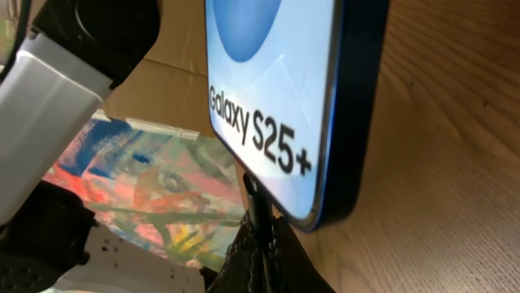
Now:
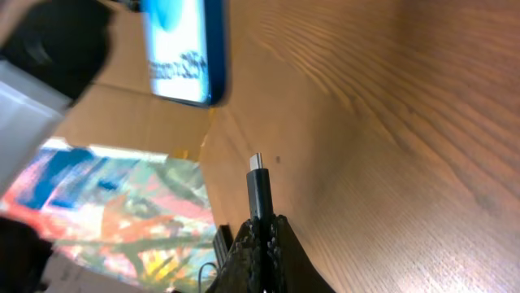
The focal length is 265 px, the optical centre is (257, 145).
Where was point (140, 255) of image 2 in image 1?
[167, 226]
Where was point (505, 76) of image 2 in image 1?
out of view
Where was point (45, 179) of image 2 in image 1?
[85, 148]
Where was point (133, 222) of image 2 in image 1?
[163, 195]
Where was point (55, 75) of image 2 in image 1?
moved
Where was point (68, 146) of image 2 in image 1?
[106, 119]
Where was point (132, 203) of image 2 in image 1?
[163, 177]
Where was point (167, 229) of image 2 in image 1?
[195, 205]
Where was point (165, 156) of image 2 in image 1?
[197, 134]
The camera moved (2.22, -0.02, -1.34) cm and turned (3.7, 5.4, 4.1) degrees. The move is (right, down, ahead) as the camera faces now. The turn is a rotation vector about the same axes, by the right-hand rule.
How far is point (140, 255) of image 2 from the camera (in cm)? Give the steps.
In image 1: (167, 226)
Lens distortion: small
Without the rotation = (167, 226) rotated by (-3.7, -5.4, -4.1) degrees = (143, 256)
Parallax in x = 143 - 140 = 3 px, too small to triangulate
Depth by eye ~ 117.5 cm
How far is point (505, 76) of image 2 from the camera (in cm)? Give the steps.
In image 1: out of view, so can't triangulate
Depth by eye ~ 20.9 cm
